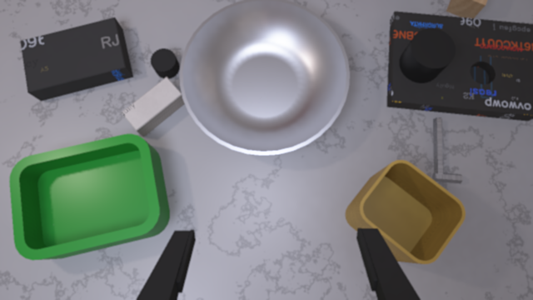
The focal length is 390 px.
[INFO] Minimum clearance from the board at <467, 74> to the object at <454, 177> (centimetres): 0.8 cm
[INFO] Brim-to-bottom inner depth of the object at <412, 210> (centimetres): 5.6 cm
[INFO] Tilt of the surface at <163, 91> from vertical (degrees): 90°
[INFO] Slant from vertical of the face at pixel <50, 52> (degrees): 90°
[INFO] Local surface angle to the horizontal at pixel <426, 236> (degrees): 89°
